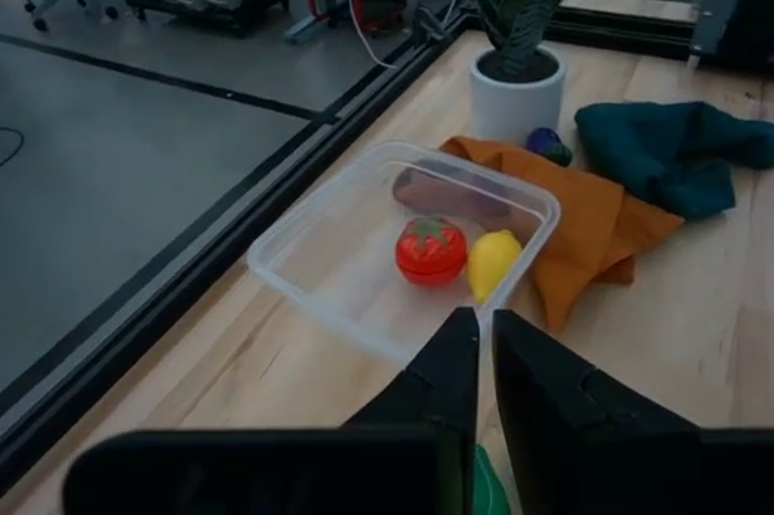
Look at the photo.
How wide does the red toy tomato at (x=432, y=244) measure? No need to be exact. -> 5 centimetres or so.
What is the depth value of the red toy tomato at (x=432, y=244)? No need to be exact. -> Approximately 35 centimetres.
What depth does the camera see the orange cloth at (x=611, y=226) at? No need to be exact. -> I'd say 35 centimetres.
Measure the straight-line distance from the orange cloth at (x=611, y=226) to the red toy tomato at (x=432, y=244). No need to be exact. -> About 13 centimetres, straight-line.
